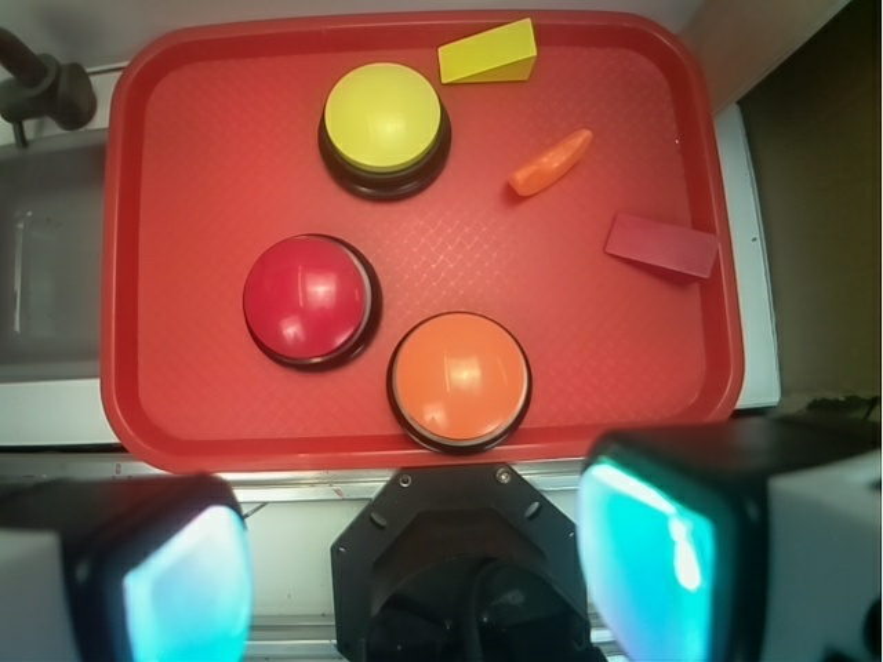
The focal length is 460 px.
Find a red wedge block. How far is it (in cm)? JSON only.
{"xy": [664, 246], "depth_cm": 28.7}
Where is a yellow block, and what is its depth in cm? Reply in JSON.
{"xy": [490, 54], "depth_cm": 29.6}
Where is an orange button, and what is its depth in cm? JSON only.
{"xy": [457, 378], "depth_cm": 25.0}
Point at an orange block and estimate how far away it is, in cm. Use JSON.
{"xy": [552, 163], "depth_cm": 28.6}
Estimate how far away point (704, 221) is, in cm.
29.5
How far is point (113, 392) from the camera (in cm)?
27.4
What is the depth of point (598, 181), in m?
0.306
